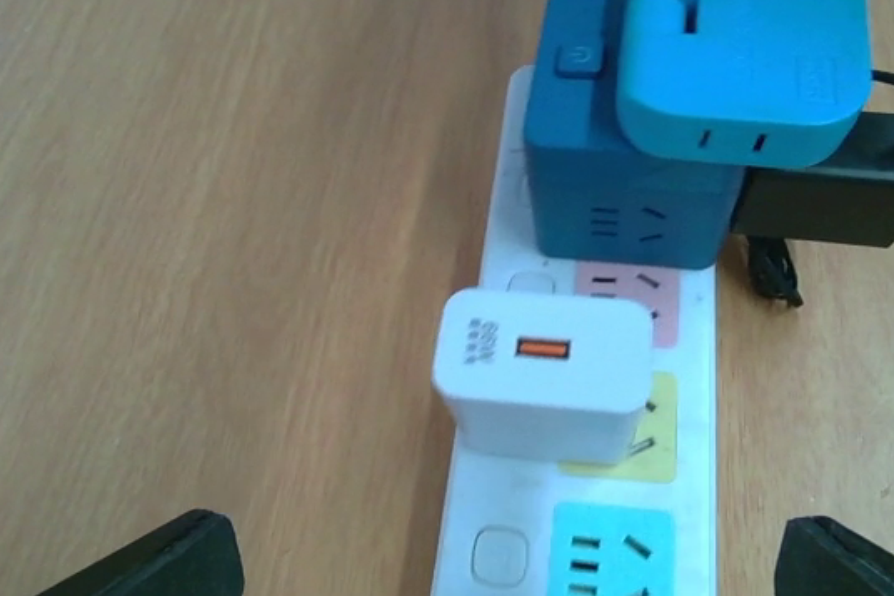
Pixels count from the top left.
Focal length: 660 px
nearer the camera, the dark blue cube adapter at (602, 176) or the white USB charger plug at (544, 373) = white USB charger plug
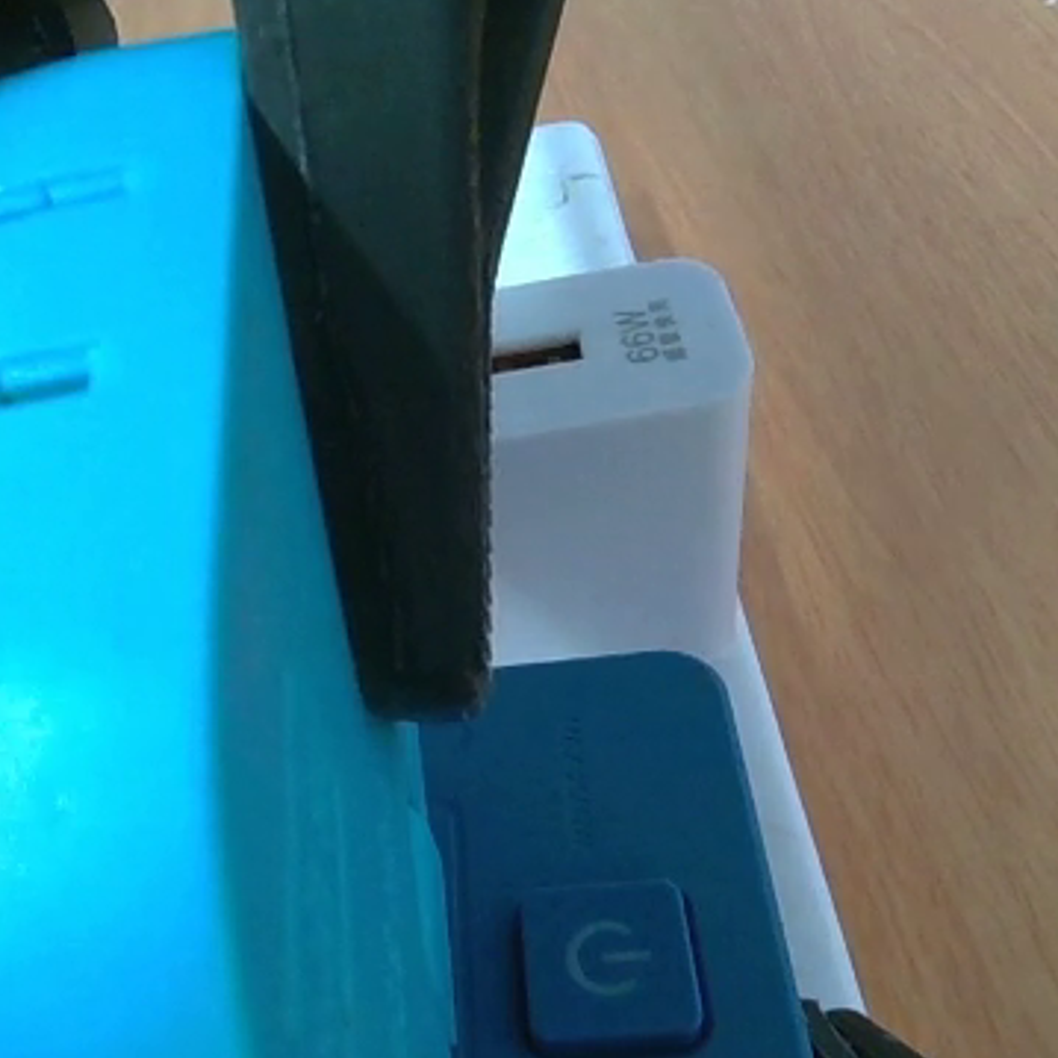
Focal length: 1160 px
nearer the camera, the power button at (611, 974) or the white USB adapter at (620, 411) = power button
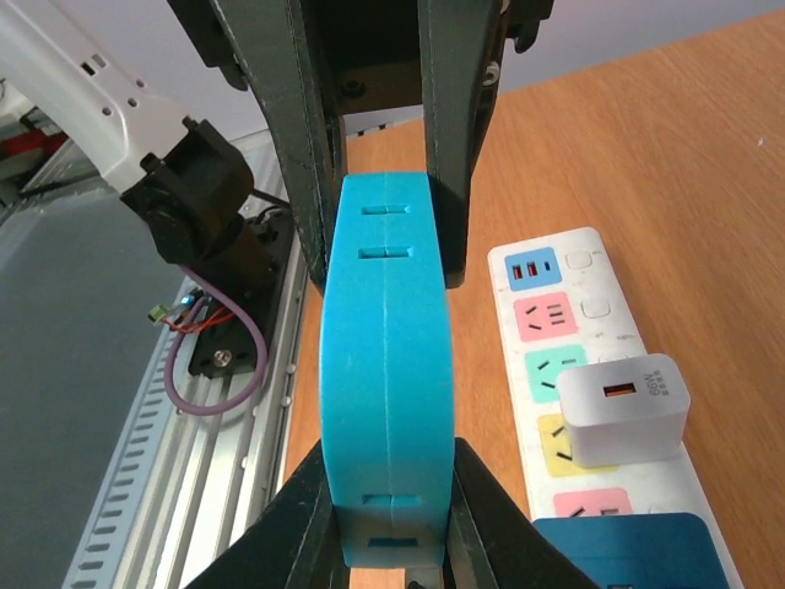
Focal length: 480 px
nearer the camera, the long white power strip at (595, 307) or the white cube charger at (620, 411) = white cube charger
